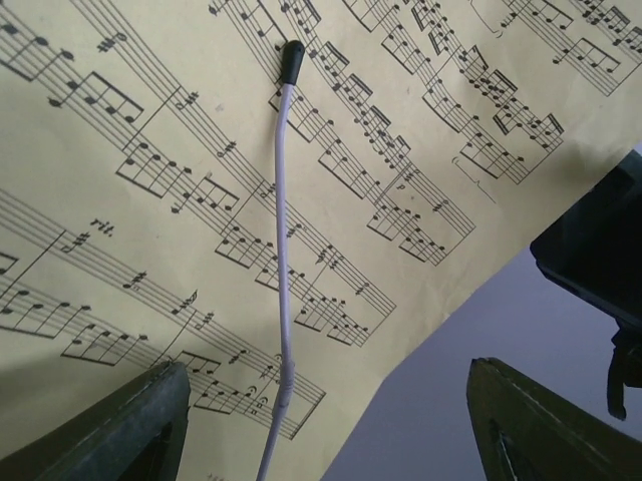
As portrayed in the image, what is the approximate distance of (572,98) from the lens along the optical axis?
13.7 centimetres

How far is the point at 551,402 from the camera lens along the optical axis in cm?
6.6

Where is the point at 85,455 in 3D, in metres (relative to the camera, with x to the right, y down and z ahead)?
(-0.035, 0.031, 0.057)

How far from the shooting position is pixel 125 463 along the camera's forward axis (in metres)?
0.068

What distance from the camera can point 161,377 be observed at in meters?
0.081

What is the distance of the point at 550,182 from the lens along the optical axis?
0.148 m

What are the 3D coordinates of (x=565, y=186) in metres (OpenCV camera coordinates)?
(0.094, -0.021, 0.150)

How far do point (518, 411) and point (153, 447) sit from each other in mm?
72

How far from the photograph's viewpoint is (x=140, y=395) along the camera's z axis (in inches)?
2.89

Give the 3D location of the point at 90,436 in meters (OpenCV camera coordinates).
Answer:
(-0.036, 0.030, 0.059)

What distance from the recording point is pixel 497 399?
78 millimetres

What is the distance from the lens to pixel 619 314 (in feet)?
0.535

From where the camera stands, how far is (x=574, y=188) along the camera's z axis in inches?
5.95
